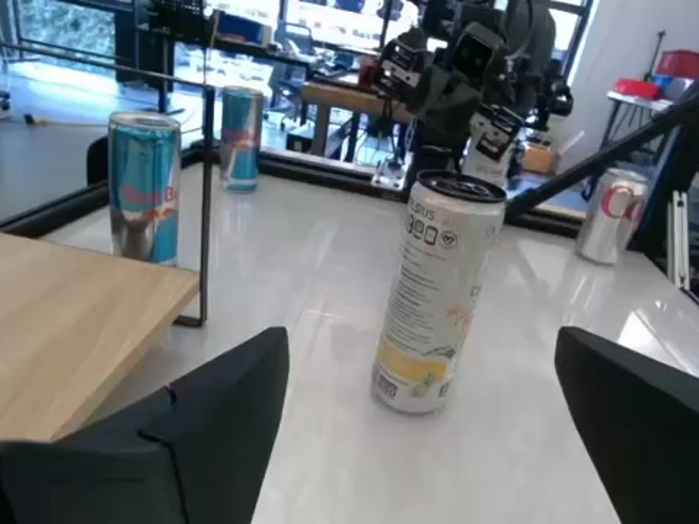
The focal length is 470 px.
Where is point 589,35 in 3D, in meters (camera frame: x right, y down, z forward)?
(2.247, -2.124, 4.271)

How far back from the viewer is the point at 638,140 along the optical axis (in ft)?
2.199

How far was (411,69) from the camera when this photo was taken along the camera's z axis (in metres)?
0.545

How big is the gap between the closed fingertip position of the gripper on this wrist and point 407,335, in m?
0.192

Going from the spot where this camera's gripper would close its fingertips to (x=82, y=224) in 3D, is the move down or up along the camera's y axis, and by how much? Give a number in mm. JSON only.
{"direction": "up", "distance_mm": 58}

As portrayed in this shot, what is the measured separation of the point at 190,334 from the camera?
1.204 feet

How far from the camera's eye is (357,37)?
12.259ft

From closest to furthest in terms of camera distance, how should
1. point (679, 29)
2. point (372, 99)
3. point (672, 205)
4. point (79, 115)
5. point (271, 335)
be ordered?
point (271, 335) < point (672, 205) < point (372, 99) < point (79, 115) < point (679, 29)

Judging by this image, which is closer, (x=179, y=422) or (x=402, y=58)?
(x=179, y=422)

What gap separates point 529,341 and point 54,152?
351.5 cm

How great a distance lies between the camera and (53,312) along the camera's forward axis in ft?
0.947

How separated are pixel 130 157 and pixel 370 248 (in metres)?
0.285

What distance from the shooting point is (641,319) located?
51.4cm

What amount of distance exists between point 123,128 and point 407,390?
283 mm

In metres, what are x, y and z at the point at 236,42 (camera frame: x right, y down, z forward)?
(-0.908, -1.776, 3.889)

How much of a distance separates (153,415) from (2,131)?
4.128 meters

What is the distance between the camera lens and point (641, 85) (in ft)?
13.681

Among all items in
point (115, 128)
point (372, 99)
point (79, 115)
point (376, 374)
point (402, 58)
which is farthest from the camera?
point (79, 115)

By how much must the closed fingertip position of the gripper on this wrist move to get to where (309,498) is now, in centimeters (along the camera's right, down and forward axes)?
(-3.9, 10.8, 14.6)

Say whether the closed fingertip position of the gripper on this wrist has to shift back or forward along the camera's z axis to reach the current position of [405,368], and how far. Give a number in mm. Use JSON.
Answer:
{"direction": "forward", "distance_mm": 195}

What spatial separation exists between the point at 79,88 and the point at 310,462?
5.045 metres

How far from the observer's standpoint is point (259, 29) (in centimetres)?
387.3

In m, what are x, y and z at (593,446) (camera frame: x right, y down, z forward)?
(0.048, 0.036, 0.088)

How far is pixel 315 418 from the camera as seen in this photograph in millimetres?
309

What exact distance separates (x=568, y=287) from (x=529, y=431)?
288 mm

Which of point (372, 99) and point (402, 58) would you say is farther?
point (372, 99)

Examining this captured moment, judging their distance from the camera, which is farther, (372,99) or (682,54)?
(682,54)
